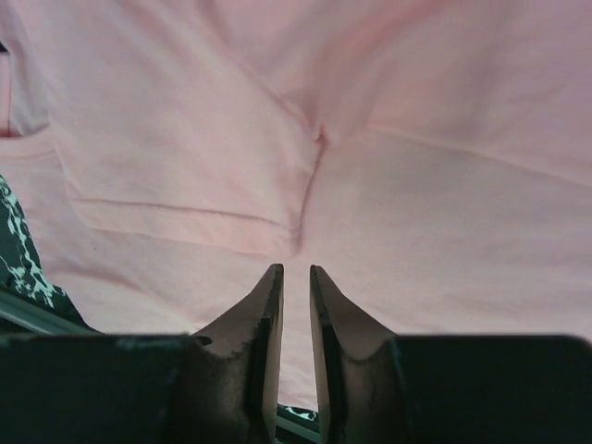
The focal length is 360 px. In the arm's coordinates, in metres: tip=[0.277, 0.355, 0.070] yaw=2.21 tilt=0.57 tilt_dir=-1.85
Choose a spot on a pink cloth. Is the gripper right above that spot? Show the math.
Pink cloth: pixel (176, 122)
Going straight down, the gripper lands at: (335, 219)
Offset right in the image ~ -0.095 m
Offset up in the image ~ 0.050 m
Image right, in the arm's axes = (cos(yaw), sin(yaw)) = (cos(2.21), sin(2.21)) = (-0.597, 0.803)
Image up, in the arm's axes = (-sin(yaw), cos(yaw)) = (-0.803, -0.597)
Move = offset right * image right + offset up * image up = -0.095 * (-0.597, 0.803) + 0.050 * (-0.803, -0.597) = (0.017, -0.106) m
Target = tip + move = (0.277, 0.355) + (0.017, -0.106) = (0.294, 0.249) m
Distance to move = sqrt(0.017**2 + (-0.106)**2) = 0.107 m
Lined up (within 0.02 m)? 0.107 >= 0.02, so no
